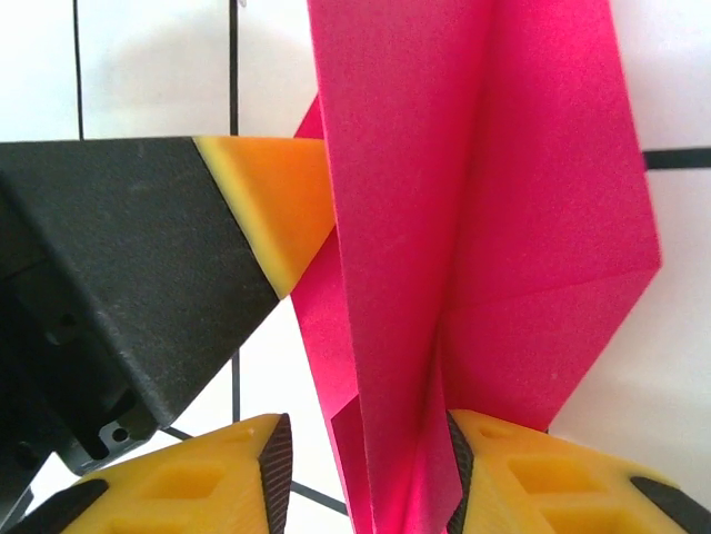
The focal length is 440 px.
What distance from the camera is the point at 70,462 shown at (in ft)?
0.291

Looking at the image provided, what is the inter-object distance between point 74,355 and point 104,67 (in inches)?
5.84

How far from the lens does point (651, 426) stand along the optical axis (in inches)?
3.50

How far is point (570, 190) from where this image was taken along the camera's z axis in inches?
3.50

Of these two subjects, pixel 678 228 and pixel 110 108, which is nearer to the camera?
pixel 678 228

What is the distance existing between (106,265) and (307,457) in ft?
0.303

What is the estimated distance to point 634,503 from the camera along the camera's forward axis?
56mm

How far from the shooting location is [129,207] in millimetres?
77

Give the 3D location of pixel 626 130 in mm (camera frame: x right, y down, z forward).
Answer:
(52, -27, 83)

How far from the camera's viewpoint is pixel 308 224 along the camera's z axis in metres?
0.096

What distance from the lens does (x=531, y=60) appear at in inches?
3.50

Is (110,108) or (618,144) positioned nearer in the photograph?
(618,144)

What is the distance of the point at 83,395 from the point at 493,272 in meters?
0.091

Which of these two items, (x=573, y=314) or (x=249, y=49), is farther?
(x=249, y=49)

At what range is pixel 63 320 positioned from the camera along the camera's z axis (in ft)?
0.272

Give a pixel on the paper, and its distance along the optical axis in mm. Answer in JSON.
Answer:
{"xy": [479, 200], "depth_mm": 98}

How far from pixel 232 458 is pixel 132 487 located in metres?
0.015

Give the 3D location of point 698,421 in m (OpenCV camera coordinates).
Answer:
(0.067, 0.029, 0.085)
